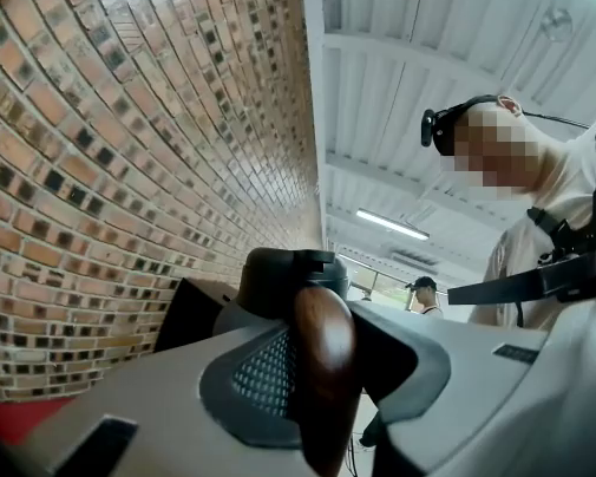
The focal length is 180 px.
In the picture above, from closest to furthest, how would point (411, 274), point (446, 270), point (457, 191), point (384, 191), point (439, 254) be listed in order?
point (457, 191) → point (384, 191) → point (439, 254) → point (446, 270) → point (411, 274)

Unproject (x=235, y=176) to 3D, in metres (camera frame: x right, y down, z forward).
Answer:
(-0.324, -0.307, 0.855)

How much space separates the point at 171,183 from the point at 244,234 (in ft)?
2.153

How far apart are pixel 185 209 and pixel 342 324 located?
2.535 ft

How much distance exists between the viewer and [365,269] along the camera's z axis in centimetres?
581.1

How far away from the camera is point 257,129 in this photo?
82.0 cm

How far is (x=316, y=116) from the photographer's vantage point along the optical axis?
4.358ft

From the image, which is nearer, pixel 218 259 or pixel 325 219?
pixel 218 259

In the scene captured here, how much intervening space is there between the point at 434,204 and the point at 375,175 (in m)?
0.912

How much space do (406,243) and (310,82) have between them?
3.792 meters

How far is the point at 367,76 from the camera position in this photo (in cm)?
109.8

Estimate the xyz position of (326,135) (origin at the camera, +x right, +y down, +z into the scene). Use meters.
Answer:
(0.350, -1.345, 2.050)

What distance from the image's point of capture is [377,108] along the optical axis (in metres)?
1.362

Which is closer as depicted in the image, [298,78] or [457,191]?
[298,78]

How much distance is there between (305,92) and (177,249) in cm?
124.6

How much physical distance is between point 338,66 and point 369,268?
564.2cm

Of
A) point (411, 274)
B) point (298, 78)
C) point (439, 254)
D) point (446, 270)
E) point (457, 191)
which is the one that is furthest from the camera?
point (411, 274)

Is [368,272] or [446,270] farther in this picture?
[368,272]

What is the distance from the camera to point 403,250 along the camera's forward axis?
4476mm

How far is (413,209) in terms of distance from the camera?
261.0 cm

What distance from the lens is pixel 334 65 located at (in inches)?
44.58

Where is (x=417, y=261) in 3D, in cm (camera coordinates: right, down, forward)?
(349.9, 78.5, 462.7)

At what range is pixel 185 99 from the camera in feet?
1.421
